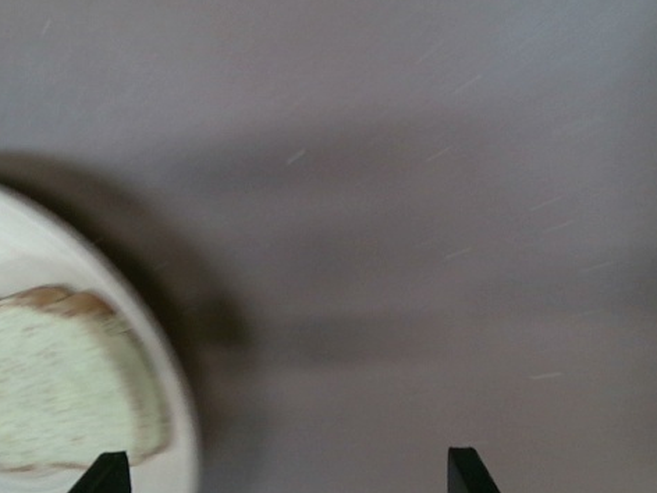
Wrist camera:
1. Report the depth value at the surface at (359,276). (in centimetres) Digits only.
28.5
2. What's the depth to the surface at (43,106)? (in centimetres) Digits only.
29.4
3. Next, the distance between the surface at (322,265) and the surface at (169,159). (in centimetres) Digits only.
9.9
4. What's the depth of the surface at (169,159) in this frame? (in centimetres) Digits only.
28.8
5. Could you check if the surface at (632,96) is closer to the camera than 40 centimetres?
Yes
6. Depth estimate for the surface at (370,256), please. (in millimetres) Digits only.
281
